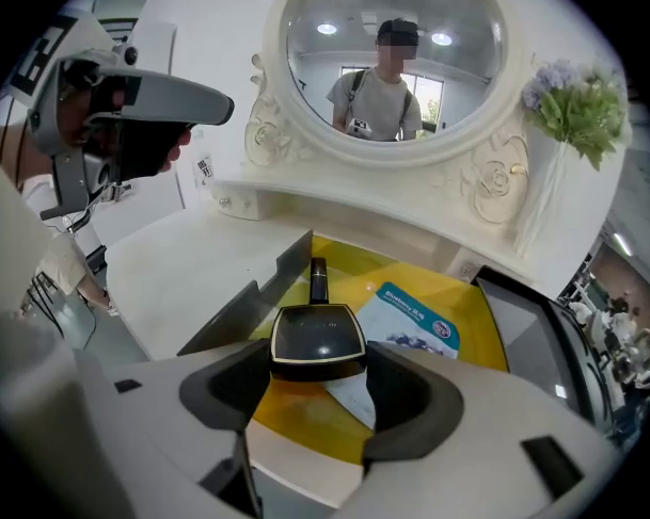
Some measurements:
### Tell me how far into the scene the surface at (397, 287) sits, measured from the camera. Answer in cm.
19.8 centimetres

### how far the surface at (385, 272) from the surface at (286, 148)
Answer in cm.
35.9 centimetres

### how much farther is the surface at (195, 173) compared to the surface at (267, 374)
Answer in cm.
27.9 centimetres

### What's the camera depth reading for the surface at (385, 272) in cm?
19.9 centimetres

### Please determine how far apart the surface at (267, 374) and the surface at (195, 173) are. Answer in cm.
54.3 centimetres

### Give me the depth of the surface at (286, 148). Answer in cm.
33.9 centimetres

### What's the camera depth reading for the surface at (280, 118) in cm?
29.9 centimetres

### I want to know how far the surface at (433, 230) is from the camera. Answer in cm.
20.0 centimetres

